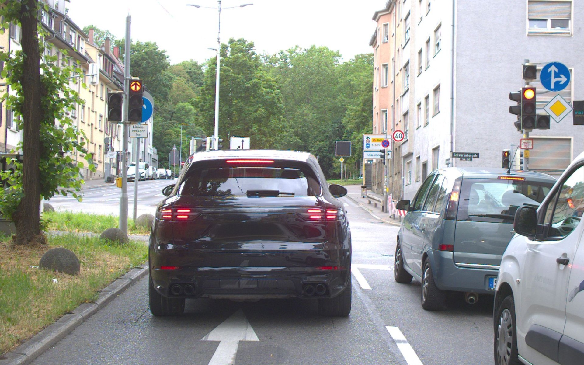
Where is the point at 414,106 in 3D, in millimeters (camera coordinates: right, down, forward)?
(6824, -3941, 57024)

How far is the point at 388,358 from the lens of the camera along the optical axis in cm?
843

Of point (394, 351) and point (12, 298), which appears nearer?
point (394, 351)

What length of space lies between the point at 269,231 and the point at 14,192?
8.70 m

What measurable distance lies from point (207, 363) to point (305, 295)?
1.63 meters

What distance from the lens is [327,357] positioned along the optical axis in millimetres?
8644

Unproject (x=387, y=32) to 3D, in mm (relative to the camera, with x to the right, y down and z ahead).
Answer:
(6670, -10001, 71575)

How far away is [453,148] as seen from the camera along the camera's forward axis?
144 ft

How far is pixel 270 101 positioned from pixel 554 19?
27.9 metres

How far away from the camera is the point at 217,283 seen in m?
9.47

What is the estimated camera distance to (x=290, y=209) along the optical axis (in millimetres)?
9516

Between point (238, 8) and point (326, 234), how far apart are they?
141ft

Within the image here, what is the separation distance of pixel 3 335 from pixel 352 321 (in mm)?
3557

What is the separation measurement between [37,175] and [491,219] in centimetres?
678

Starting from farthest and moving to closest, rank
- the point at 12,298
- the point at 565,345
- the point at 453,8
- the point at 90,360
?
1. the point at 453,8
2. the point at 12,298
3. the point at 90,360
4. the point at 565,345

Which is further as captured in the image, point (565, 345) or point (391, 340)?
point (391, 340)

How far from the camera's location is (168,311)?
33.3 feet

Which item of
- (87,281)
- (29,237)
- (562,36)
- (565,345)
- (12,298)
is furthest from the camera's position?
(562,36)

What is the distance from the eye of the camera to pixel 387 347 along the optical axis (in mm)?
9011

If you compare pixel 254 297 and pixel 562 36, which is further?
pixel 562 36

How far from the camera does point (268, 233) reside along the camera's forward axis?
375 inches

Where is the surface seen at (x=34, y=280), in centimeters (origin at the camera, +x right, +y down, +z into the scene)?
(-270, 107, 1101)

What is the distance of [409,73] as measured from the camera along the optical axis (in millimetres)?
61685
